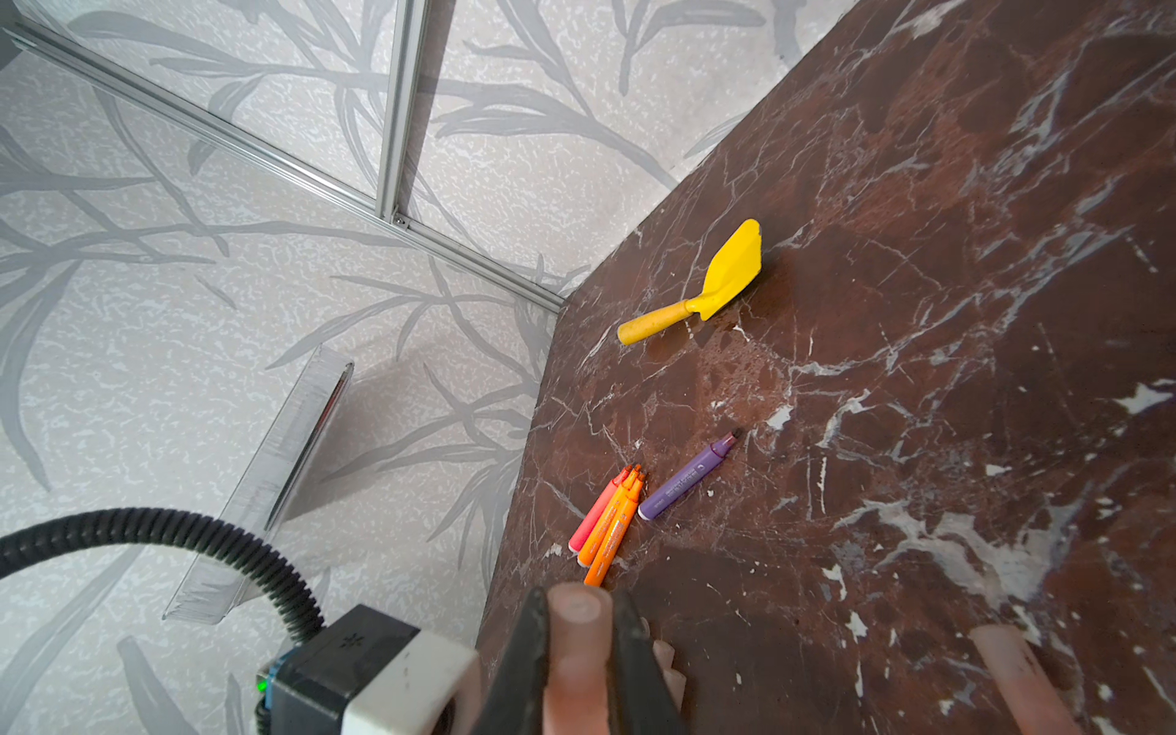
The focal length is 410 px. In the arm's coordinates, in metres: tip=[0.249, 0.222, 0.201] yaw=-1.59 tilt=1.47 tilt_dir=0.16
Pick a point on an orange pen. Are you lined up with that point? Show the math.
Orange pen: pixel (590, 549)
Spot straight below the gripper: (1003, 721)
Offset right in the picture ≈ -0.256 m
Offset up in the picture ≈ 0.185 m
Picture right, in the arm's axes = (cos(yaw), sin(yaw)) = (cos(-1.59), sin(-1.59)) = (-0.019, -1.000)
Picture up, in the arm's axes = (-sin(yaw), cos(yaw)) = (1.000, -0.019)
Move = offset right × picture right + offset up × picture up = -0.256 × (-0.019, -1.000) + 0.185 × (1.000, -0.019) = (0.190, 0.252) m
New position = tip + move = (0.249, 0.222) + (0.190, 0.252) = (0.439, 0.474) m
Distance to move = √(0.190² + 0.252²) = 0.316 m
Lined up (within 0.02 m)? 0.316 ≥ 0.02, so no
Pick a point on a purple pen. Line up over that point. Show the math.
Purple pen: pixel (704, 463)
Spot straight below the gripper: (1003, 721)
Offset right in the picture ≈ -0.087 m
Offset up in the picture ≈ 0.172 m
Picture right, in the arm's axes = (cos(yaw), sin(yaw)) = (cos(-1.59), sin(-1.59)) = (-0.019, -1.000)
Picture up, in the arm's axes = (-sin(yaw), cos(yaw)) = (1.000, -0.019)
Move = offset right × picture right + offset up × picture up = -0.087 × (-0.019, -1.000) + 0.172 × (1.000, -0.019) = (0.174, 0.084) m
New position = tip + move = (0.249, 0.222) + (0.174, 0.084) = (0.423, 0.306) m
Distance to move = √(0.174² + 0.084²) = 0.193 m
Lined up already (within 0.02 m)? 0.193 ≥ 0.02, so no
